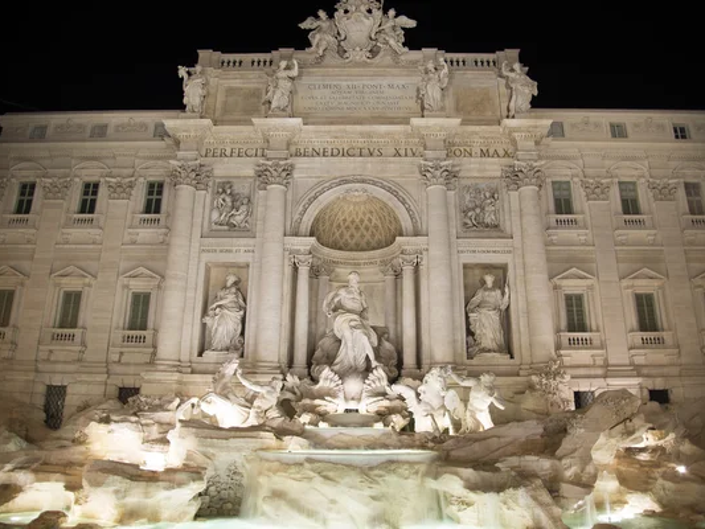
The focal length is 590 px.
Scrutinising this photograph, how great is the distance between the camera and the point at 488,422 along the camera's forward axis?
17620 millimetres

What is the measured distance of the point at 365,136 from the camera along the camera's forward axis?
79.8 feet

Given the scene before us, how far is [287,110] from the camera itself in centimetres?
2428

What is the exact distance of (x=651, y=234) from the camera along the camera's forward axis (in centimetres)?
2420

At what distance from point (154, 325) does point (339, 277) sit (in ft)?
25.6

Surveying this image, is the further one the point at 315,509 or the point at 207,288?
the point at 207,288

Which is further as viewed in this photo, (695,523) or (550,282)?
(550,282)

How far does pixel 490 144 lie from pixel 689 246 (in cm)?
929

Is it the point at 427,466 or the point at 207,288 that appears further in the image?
the point at 207,288

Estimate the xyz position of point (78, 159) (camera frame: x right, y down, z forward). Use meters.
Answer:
(-12.07, -4.64, 26.05)

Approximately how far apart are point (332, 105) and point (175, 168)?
7111 mm

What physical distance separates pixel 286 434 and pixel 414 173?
1208 cm

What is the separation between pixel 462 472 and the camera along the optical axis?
13794 millimetres

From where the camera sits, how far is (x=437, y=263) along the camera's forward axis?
22.5 metres

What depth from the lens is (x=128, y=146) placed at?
25.9 metres

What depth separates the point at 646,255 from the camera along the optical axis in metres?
24.0

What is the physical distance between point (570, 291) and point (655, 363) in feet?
13.6

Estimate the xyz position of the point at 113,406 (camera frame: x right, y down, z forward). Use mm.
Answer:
(-8615, 5118, 21245)

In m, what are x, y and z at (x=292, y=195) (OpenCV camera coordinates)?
(-2.43, -2.84, 23.98)

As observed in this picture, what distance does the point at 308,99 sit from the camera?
2519cm

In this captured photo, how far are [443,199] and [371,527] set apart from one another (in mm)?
13676
